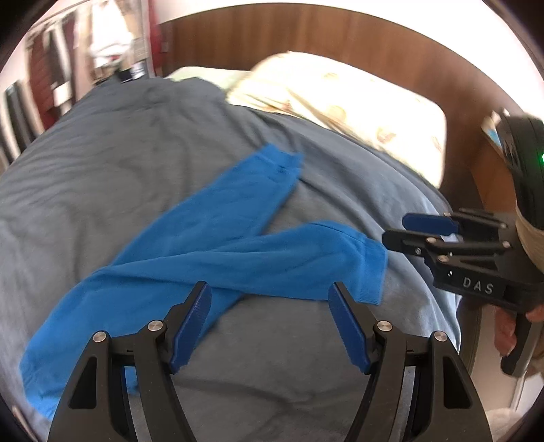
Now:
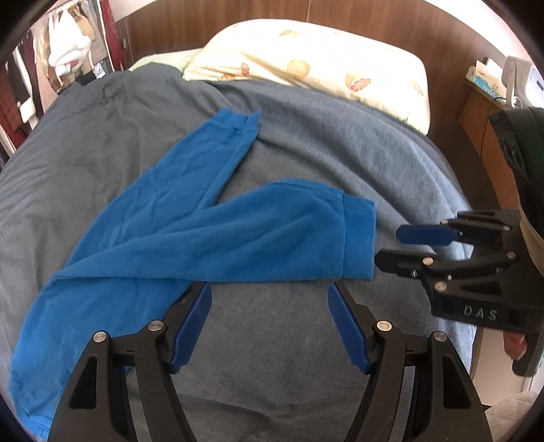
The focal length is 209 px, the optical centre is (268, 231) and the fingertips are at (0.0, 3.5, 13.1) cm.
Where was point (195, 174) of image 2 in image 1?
[245, 202]
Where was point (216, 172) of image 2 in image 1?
[264, 204]
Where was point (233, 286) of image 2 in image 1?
[276, 299]
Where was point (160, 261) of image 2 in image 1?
[221, 274]
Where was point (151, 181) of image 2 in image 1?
[205, 201]
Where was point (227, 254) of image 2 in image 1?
[276, 275]
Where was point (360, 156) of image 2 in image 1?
[381, 206]
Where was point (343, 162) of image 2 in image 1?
[367, 210]
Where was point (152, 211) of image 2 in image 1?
[206, 229]
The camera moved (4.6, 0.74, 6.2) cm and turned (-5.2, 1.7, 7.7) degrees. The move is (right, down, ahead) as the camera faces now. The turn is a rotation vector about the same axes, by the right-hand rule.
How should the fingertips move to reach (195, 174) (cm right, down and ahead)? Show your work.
In image 1: (245, 202)
Lens distortion: too large to triangulate
Depth ~ 26.3 cm
Right of the camera ~ -9.9 cm
Down from the camera ~ -7.6 cm
Offset = (right, down, depth) - fingertips = (-9.9, -7.6, 26.3) - (0.0, 3.5, 13.1) = (-9.9, -11.1, 13.2) cm
Is that point where the fingertips would close? no
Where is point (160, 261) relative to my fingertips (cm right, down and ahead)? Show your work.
In image 1: (221, 274)
Lens distortion: too large to triangulate
Depth ~ 19.3 cm
Right of the camera ~ -11.1 cm
Down from the camera ~ 3.0 cm
Offset = (right, down, depth) - fingertips = (-11.1, 3.0, 19.3) - (0.0, 3.5, 13.1) = (-11.1, -0.5, 6.2) cm
Is that point where the fingertips would close? no
